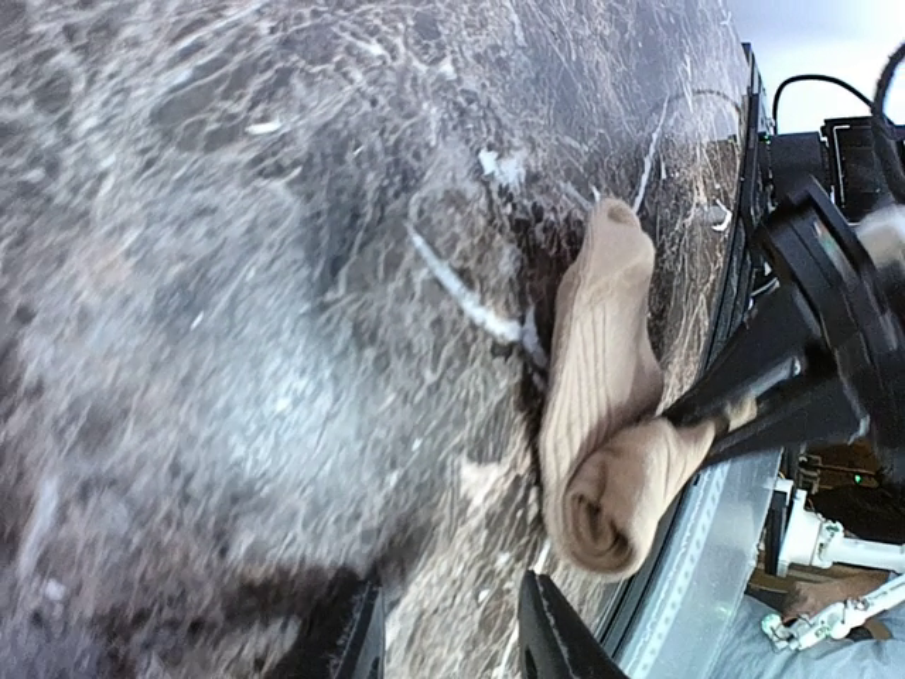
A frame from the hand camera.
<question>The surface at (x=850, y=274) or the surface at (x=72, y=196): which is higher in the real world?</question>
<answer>surface at (x=850, y=274)</answer>
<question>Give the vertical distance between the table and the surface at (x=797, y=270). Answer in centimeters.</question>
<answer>6.2</answer>
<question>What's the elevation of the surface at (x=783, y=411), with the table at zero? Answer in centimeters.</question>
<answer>6.0</answer>
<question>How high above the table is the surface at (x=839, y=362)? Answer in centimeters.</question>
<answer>7.8</answer>
